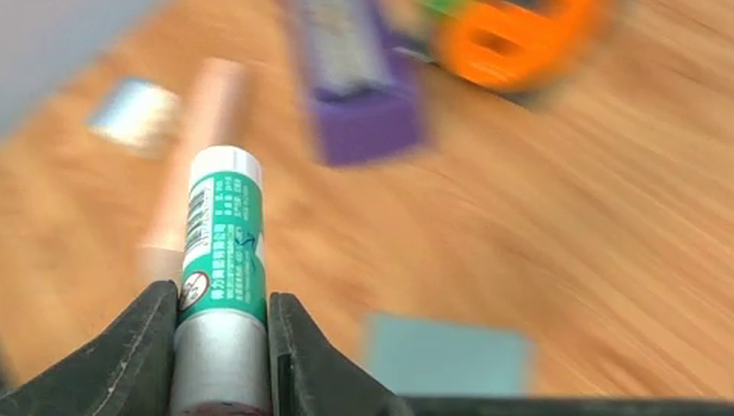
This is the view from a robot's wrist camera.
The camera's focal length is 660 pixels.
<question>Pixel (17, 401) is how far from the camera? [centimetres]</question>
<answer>Approximately 7.6 centimetres</answer>
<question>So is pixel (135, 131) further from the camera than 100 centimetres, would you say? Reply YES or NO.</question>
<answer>NO</answer>
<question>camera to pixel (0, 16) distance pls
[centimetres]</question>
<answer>Approximately 63.0 centimetres</answer>
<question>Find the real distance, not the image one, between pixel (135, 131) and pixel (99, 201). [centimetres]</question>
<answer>Approximately 7.9 centimetres</answer>
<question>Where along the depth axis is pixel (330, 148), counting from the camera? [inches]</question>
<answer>Approximately 21.3 inches</answer>
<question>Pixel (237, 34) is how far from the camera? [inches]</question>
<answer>Approximately 26.1 inches</answer>
